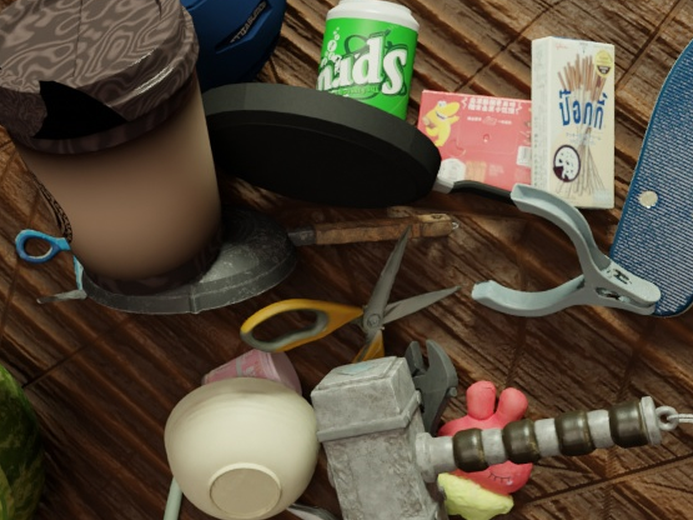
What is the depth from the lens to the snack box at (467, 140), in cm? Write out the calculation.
Edges: (417, 127), (531, 127)
Real size parallel to the image plane ≈ 10.7 cm
Apparent size = 531 − 417 = 114 px
Focal length ≈ 1150 px
Depth = focal length × real size ÷ apparent size = 1150 × 10.7 ÷ 114 = 107.9 cm
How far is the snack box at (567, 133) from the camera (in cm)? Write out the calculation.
Edges: (575, 39), (573, 206)
Real size parallel to the image plane ≈ 15.0 cm
Apparent size = √((575 − 573)² + (206 − 39)²) = 167 px
Depth = focal length × real size ÷ apparent size = 1150 × 15.0 ÷ 167 = 103.3 cm
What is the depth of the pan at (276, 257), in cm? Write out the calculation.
Edges: (56, 297), (454, 226)
Real size parallel to the image plane ≈ 37.6 cm
Apparent size = √((454 − 56)² + (297 − 226)²) = 404 px
Depth = focal length × real size ÷ apparent size = 1150 × 37.6 ÷ 404 = 107.0 cm
